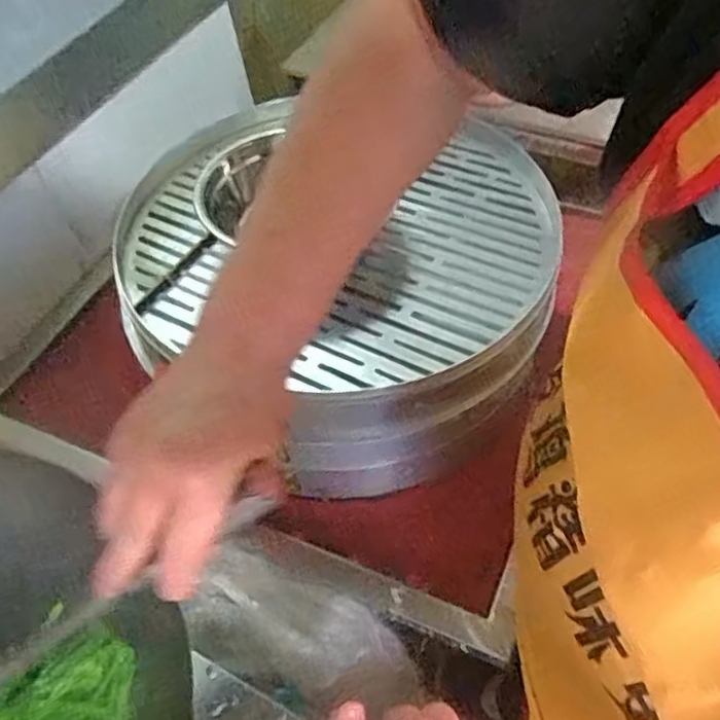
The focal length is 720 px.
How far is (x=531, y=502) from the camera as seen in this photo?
1.277 feet

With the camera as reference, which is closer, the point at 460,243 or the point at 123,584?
the point at 123,584

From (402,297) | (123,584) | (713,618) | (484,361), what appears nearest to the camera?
(713,618)

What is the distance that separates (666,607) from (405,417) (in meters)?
0.385

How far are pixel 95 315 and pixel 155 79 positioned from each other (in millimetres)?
320

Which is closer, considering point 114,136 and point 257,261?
point 257,261

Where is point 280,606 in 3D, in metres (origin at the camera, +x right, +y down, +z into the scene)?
(-0.071, 0.219, 0.638)

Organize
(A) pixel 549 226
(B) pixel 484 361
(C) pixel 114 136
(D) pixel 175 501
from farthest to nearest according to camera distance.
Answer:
(C) pixel 114 136
(A) pixel 549 226
(B) pixel 484 361
(D) pixel 175 501

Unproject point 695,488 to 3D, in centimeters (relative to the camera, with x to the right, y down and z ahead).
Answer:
(10.5, 4.0, 22.3)

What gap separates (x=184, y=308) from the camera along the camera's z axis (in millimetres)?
679

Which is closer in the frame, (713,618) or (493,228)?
(713,618)

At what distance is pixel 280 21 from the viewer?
1.172 meters

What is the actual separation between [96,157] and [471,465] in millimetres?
581

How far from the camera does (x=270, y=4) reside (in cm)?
113.6

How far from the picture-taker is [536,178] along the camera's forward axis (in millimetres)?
767

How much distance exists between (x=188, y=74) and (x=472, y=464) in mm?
676

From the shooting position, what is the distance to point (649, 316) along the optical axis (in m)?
0.239

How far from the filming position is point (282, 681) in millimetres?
625

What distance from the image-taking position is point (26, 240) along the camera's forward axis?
79.6 centimetres

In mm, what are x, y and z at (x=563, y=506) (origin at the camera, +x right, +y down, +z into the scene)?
(103, 74, 362)

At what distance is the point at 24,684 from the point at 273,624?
215 mm

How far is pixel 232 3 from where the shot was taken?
3.505 ft

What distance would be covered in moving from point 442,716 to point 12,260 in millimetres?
674
